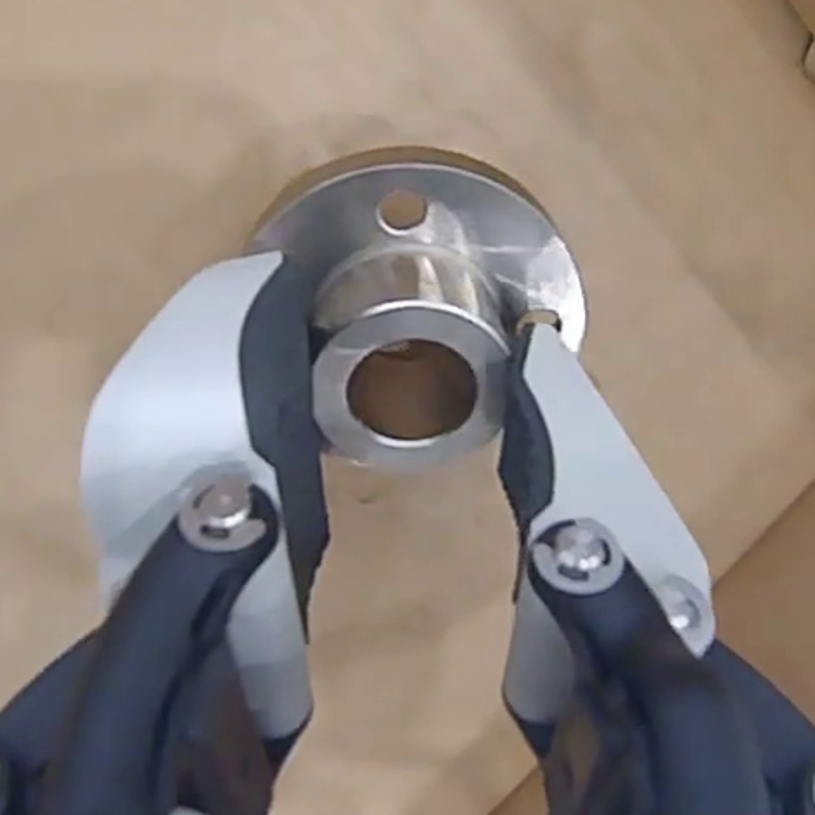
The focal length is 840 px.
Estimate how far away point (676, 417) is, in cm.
16.5
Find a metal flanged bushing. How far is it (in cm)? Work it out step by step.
Position in the image: (434, 258)
Endpoints: (377, 153), (483, 442)
Size in pixels = sqrt((483 - 377)^2 + (442 - 153)^2) = 308 px
Actual size: about 4.6 cm
Depth = focal length * actual size / size in pixels = 840 * 4.6 / 308 = 12.5 cm
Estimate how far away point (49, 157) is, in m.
0.13
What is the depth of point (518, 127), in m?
0.14
